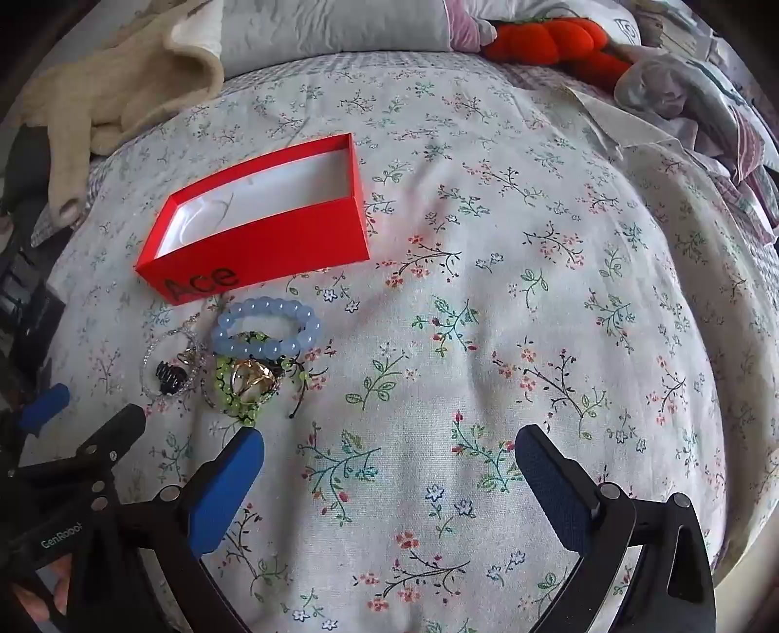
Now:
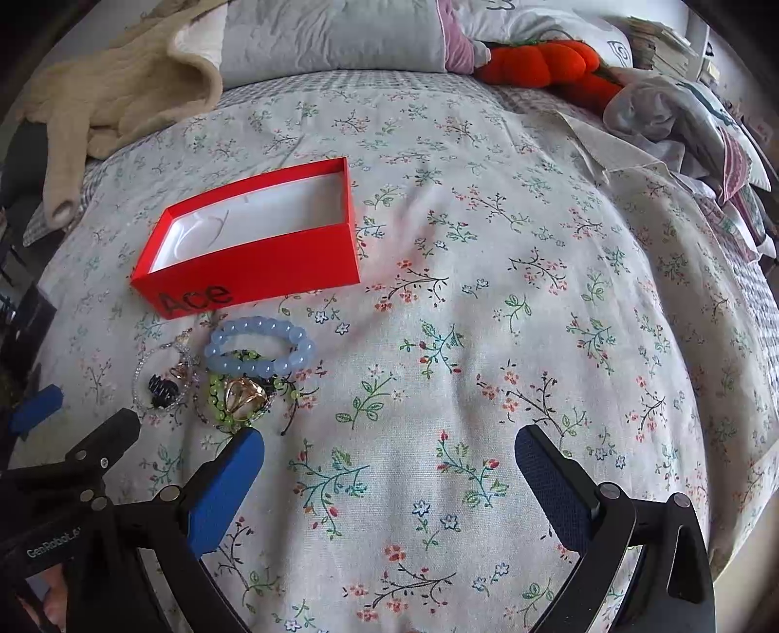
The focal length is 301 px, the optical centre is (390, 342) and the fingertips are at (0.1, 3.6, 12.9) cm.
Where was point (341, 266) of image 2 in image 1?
[348, 242]
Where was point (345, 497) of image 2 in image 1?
[355, 482]
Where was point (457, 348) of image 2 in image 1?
[472, 325]
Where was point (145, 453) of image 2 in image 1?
[154, 441]
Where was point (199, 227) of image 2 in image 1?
[204, 211]
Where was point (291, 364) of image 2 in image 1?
[299, 345]
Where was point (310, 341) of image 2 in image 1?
[318, 320]
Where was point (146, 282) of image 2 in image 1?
[151, 268]
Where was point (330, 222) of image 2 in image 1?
[335, 196]
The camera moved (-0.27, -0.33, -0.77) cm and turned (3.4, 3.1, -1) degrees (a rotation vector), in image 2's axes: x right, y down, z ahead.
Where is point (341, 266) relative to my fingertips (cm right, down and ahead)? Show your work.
Same point in image 1: (348, 242)
Lens distortion: small
Without the rotation = (348, 242) rotated by (-3.4, -3.1, 1) degrees = (334, 260)
Parallax in x = 334 - 341 = -7 px, too small to triangulate
Depth ≈ 19.7 cm
Right of the camera ≈ -3.4 cm
Down from the camera ≈ -5.1 cm
From the fingertips = (right, down, depth) - fingertips = (-3.4, -5.1, 19.7) - (0.1, 3.6, 12.9) = (-3.5, -8.7, 6.8) cm
Between the fingers? no
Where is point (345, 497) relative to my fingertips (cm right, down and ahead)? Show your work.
Same point in image 1: (355, 482)
Lens distortion: too large to triangulate
Depth ≈ 14.4 cm
Right of the camera ≈ -2.4 cm
Down from the camera ≈ 8.3 cm
From the fingertips = (right, down, depth) - fingertips = (-2.4, 8.3, 14.4) - (0.1, 3.6, 12.9) = (-2.5, 4.7, 1.5) cm
Between the fingers? no
